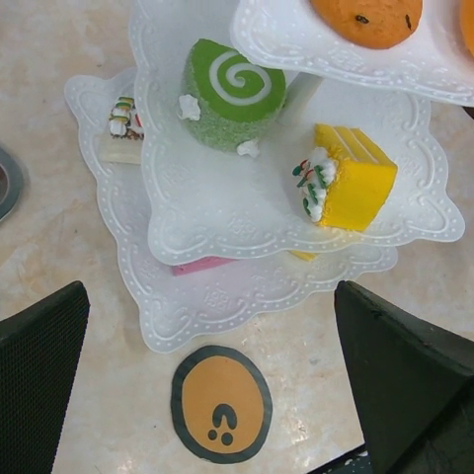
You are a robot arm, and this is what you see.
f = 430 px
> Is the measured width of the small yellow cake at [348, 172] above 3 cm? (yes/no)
yes
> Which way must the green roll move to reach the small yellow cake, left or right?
right
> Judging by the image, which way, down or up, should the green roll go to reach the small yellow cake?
down
